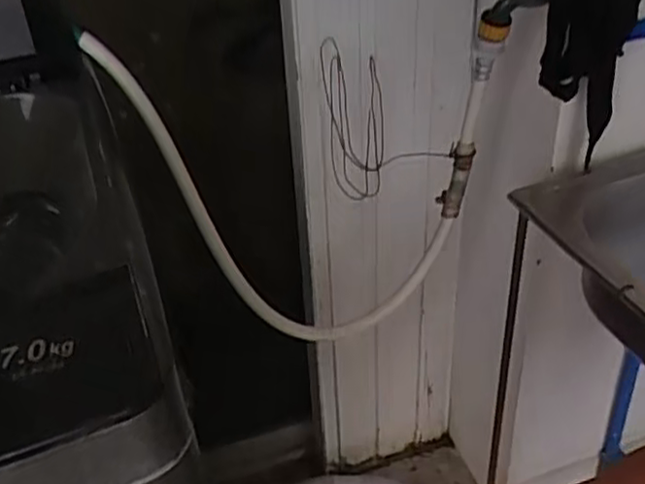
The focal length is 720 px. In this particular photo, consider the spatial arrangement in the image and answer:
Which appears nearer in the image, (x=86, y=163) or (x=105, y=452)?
(x=105, y=452)

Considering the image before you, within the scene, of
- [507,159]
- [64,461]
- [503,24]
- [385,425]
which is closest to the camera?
[64,461]

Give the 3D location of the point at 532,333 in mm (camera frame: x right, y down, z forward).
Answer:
(308, 135, 1059)

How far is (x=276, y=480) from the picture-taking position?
4.536 ft

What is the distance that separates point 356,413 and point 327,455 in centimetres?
11.3

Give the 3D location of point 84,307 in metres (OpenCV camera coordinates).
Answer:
(-0.158, 0.044, 0.478)

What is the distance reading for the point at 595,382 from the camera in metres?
1.156

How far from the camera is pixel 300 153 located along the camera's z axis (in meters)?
0.911

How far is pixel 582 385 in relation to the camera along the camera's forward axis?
3.787 feet

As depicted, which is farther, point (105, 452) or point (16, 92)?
point (16, 92)

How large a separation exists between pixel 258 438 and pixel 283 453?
6.5 cm

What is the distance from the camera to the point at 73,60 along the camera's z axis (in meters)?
0.654

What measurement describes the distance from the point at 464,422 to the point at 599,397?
0.974 feet

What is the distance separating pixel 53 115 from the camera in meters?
0.626

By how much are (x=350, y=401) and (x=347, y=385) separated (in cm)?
4.6

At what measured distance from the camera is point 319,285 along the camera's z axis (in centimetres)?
117.3

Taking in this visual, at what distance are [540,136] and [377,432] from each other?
65.4 centimetres

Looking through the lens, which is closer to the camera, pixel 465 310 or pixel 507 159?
pixel 507 159

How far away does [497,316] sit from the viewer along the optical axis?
124.2cm

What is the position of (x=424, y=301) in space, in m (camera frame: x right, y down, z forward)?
(0.165, 0.096, 1.162)

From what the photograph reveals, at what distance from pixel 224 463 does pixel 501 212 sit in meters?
0.694

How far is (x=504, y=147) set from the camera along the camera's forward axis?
0.933 metres

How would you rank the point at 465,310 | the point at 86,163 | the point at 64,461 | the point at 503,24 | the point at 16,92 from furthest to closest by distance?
the point at 465,310 > the point at 503,24 > the point at 16,92 > the point at 86,163 > the point at 64,461
